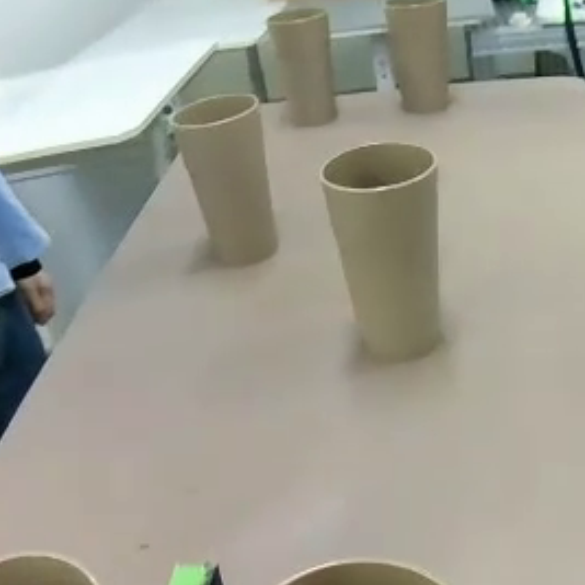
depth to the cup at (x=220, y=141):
72.2 centimetres
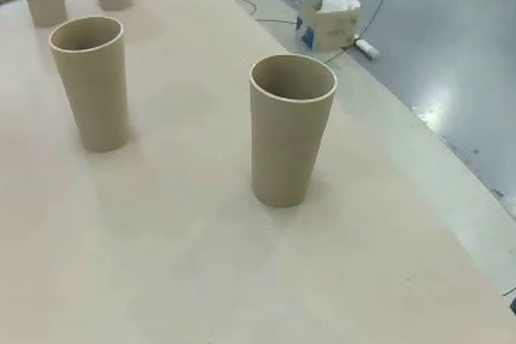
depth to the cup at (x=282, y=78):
52.1 centimetres
